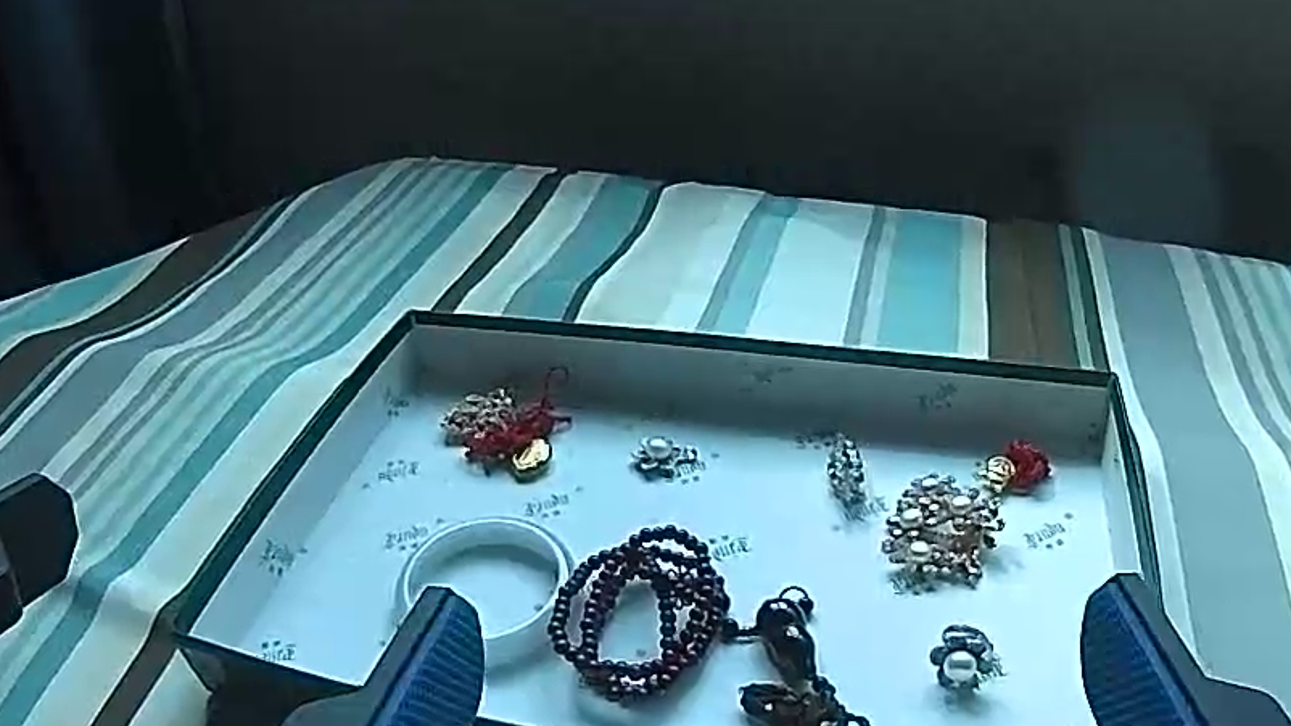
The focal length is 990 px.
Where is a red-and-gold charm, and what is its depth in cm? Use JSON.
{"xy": [506, 429], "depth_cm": 42.4}
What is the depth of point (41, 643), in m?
0.309
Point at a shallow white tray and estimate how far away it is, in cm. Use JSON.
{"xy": [1079, 398], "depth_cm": 41.6}
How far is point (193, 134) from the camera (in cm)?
92.1
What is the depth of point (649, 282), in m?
0.548
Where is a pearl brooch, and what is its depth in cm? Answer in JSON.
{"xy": [944, 525], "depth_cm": 37.4}
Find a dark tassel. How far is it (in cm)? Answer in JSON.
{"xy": [799, 686], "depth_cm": 31.9}
